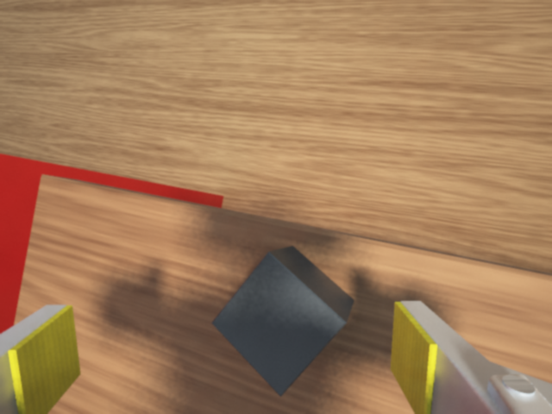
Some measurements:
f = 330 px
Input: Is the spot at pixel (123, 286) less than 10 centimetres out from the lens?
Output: nope
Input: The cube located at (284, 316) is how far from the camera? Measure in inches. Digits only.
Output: 4.9
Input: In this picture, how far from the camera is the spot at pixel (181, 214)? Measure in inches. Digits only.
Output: 7.3
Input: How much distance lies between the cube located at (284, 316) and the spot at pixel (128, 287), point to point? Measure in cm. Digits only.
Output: 11.5
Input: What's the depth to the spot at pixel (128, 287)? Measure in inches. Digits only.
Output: 7.7
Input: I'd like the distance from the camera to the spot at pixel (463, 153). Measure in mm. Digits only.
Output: 881
